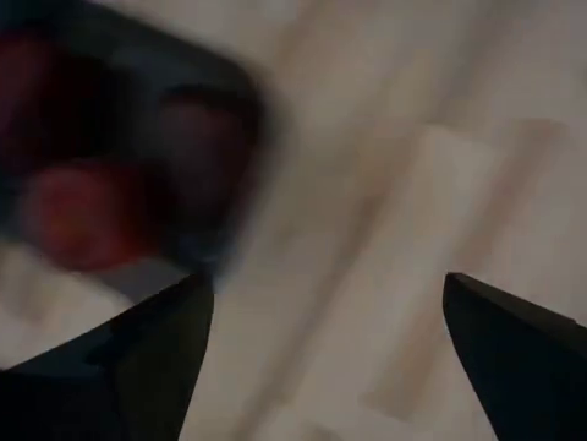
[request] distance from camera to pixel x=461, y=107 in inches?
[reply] 8.8 inches
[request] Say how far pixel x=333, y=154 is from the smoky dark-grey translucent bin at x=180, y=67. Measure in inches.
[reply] 4.3 inches
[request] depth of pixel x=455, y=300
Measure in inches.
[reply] 3.9 inches
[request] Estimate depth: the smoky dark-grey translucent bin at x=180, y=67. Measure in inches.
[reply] 9.6 inches
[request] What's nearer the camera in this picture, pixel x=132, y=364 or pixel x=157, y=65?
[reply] pixel x=132, y=364
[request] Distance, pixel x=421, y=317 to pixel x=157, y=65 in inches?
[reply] 8.9 inches
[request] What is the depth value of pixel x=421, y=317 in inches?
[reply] 9.5 inches
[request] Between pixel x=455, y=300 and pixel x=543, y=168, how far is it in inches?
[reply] 6.4 inches
